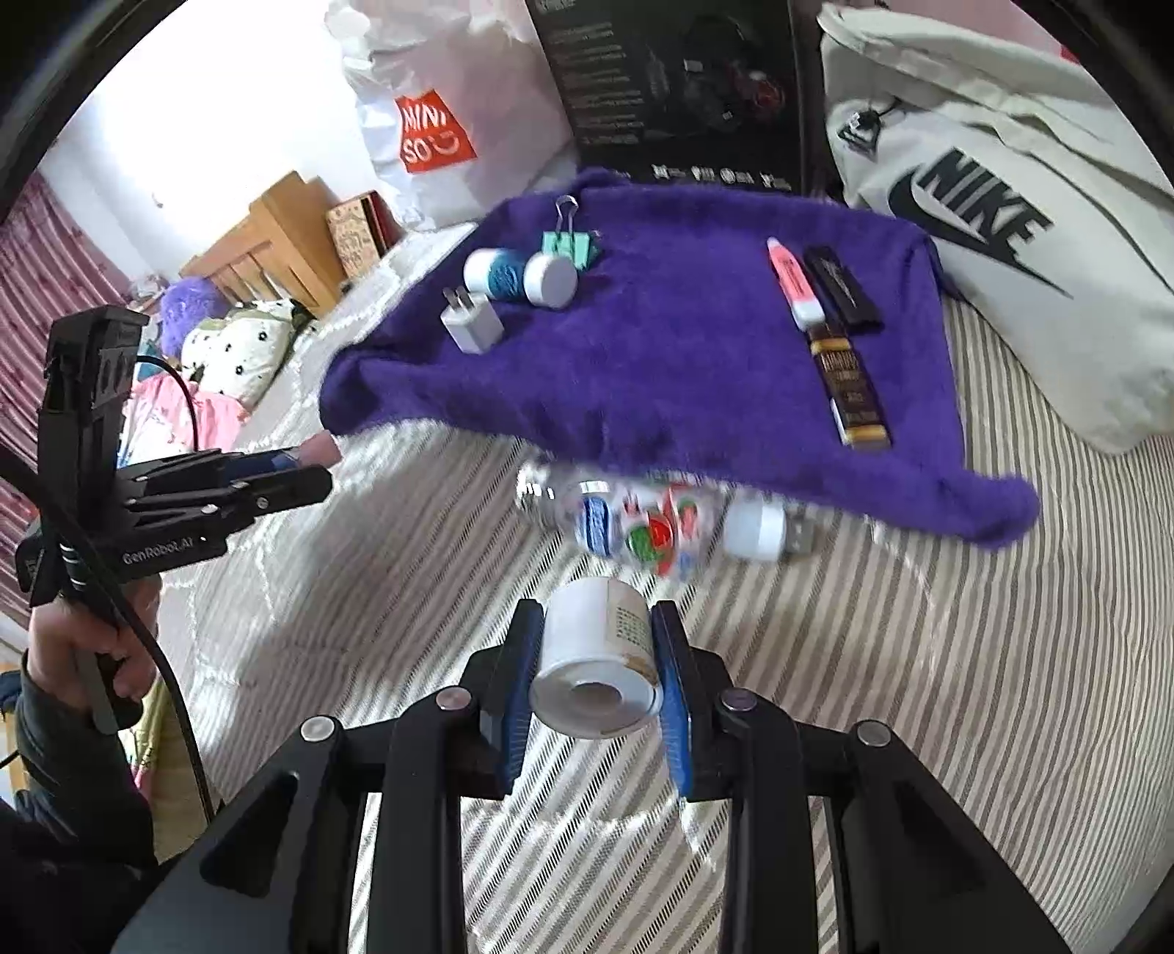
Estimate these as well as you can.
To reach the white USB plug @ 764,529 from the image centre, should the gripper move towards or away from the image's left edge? away from
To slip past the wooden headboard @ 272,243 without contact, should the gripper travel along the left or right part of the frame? right
